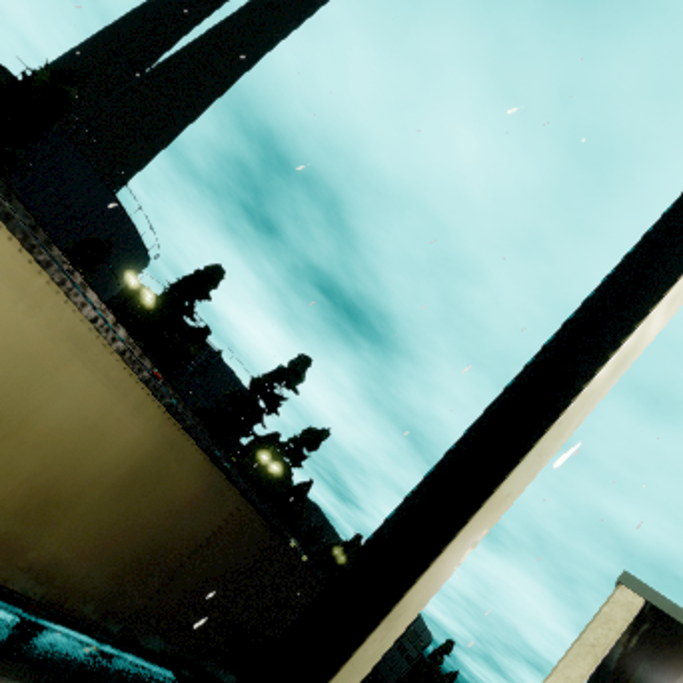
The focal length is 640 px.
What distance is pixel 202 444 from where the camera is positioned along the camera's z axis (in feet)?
25.2

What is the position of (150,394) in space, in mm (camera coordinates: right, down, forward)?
(-2014, 612, 6775)

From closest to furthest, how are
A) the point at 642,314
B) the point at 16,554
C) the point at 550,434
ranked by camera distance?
1. the point at 550,434
2. the point at 642,314
3. the point at 16,554

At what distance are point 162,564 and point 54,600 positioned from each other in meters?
1.46

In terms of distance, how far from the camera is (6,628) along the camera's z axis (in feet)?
26.8

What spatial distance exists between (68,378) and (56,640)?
18.4 ft

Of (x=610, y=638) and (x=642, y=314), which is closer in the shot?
(x=642, y=314)

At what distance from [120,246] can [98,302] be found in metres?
43.8

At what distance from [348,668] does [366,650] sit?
0.06 metres

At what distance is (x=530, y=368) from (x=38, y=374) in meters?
5.11

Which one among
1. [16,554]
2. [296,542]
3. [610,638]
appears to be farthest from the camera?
[296,542]

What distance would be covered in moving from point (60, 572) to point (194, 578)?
2.29 meters

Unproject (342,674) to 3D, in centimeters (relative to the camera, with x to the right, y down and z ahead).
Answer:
(0, 80, 141)

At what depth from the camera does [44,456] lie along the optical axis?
6135 mm

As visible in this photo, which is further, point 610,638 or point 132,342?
point 132,342

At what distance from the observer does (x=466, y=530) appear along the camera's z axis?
156 cm

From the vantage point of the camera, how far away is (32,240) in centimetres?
526

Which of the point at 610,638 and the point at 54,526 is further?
the point at 54,526

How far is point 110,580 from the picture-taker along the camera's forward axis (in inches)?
296

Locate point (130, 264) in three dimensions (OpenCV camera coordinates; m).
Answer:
(-15.67, -5.22, 49.40)

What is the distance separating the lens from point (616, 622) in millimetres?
5315

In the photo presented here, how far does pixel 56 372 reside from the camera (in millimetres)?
5877

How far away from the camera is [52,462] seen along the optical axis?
245 inches
